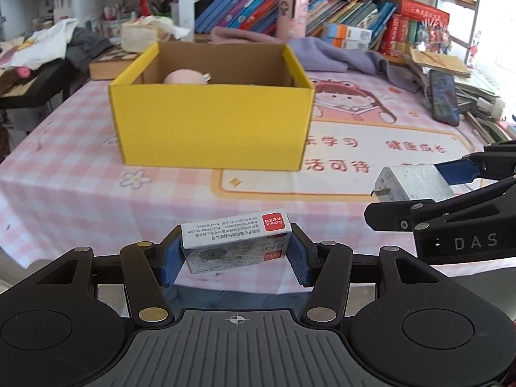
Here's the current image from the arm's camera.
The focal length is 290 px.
> How far does the cardboard box located at x=251, y=238 extend at its longest (mm)?
About 48 millimetres.
> depth from camera for the pink plush toy located at x=180, y=75
[mm]
About 446 millimetres.
> Depth of the cardboard box located at x=251, y=238 from the viewer (mm)?
About 122 millimetres.
